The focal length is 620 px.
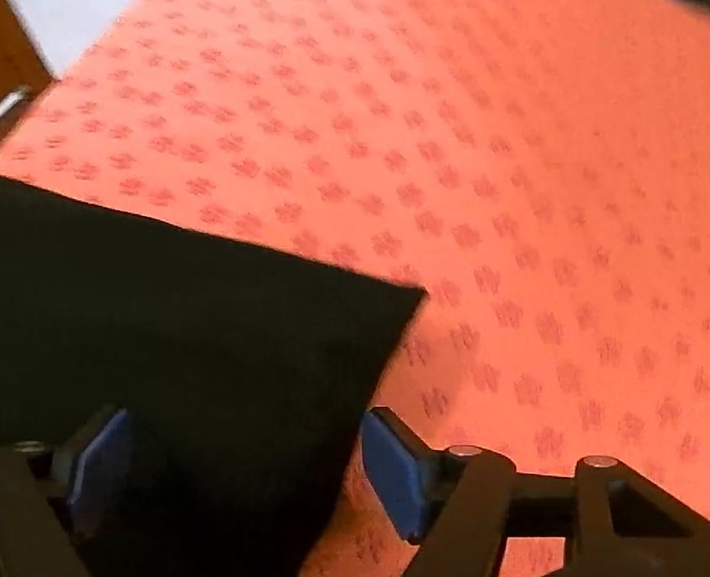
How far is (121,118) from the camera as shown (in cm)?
32.3

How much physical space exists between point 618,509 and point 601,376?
0.17 metres

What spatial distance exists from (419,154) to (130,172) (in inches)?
5.84

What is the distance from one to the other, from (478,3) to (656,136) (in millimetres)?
147

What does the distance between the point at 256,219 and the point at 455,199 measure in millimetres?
95

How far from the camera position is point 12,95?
48.5cm

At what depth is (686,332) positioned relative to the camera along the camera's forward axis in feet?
0.85

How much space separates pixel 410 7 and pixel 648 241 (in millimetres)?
210

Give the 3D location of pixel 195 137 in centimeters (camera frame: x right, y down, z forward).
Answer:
(-8.3, -8.0, 31.4)

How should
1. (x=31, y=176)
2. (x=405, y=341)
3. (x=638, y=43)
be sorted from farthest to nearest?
1. (x=638, y=43)
2. (x=31, y=176)
3. (x=405, y=341)

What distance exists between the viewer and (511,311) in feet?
0.87

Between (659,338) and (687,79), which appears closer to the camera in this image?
(659,338)

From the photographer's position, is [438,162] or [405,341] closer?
[405,341]

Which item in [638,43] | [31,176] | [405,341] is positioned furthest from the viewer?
[638,43]

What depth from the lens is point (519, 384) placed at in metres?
0.25

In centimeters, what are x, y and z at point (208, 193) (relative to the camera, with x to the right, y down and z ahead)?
(-7.1, -4.7, 29.6)

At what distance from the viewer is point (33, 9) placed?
1.75 meters

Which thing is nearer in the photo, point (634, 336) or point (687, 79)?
point (634, 336)

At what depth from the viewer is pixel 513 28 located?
365 millimetres

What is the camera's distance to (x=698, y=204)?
0.30 meters

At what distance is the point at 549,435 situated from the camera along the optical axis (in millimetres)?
236

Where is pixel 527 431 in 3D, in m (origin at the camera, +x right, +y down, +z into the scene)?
(0.070, 0.056, 0.237)

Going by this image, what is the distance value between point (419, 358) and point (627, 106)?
8.10 inches
